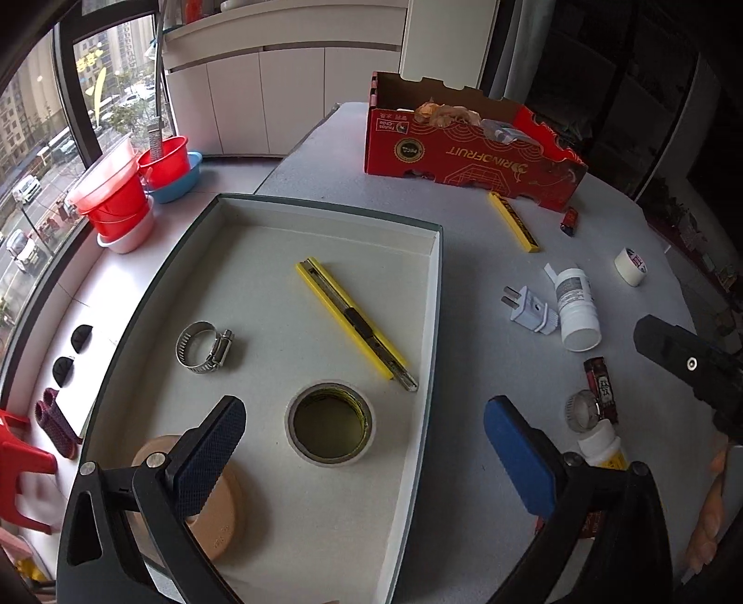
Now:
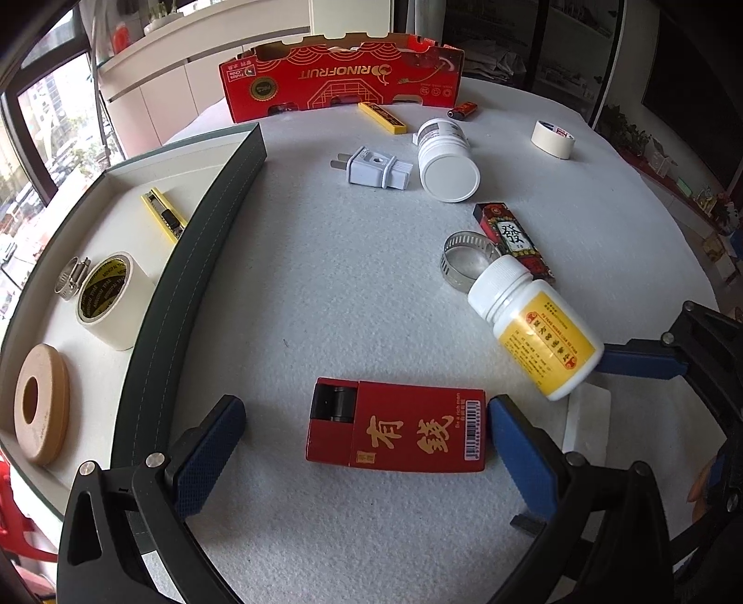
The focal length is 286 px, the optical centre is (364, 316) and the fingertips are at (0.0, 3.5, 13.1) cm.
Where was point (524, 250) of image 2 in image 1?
[608, 401]
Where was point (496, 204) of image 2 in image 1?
[599, 359]
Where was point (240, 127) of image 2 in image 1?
[414, 216]
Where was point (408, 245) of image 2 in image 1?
[550, 392]
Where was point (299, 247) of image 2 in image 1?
[486, 388]
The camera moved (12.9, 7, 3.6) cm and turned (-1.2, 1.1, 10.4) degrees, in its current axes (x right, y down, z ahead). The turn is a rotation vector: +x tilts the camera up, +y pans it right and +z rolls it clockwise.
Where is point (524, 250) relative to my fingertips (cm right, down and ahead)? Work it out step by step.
Same point in image 1: (608, 401)
Lens distortion: too large to triangulate
Estimated depth ≈ 14.3 cm
Right of the camera ≈ 9.2 cm
Down from the camera ≈ -3.8 cm
Offset = (right, down, depth) - fingertips = (9.2, -3.8, 14.3) - (0.0, 3.5, 13.1) = (9.2, -7.3, 1.2) cm
Is that point where the fingertips would close? no
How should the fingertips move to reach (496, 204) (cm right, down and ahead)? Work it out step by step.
Same point in image 1: (599, 359)
Lens distortion: too large to triangulate
Estimated depth ≈ 16.3 cm
Right of the camera ≈ 8.6 cm
Down from the camera ≈ -7.4 cm
Offset = (right, down, depth) - fingertips = (8.6, -7.4, 16.3) - (0.0, 3.5, 13.1) = (8.6, -10.9, 3.2) cm
Is that point where the fingertips would close? no
